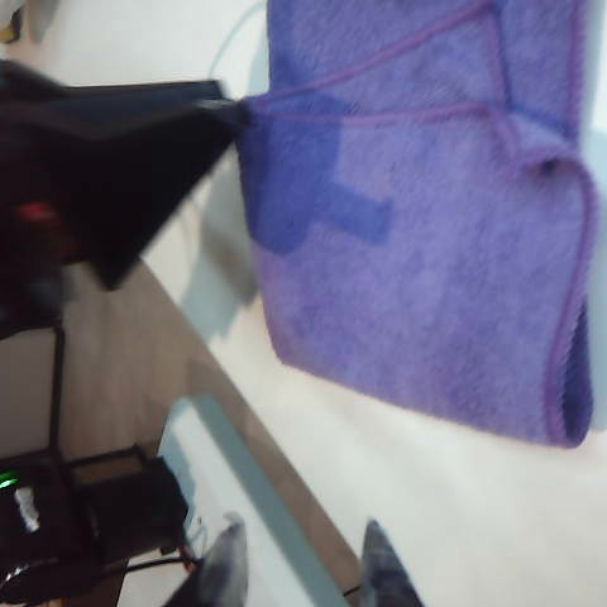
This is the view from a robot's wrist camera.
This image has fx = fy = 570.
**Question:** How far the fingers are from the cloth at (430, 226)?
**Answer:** 133 millimeters.

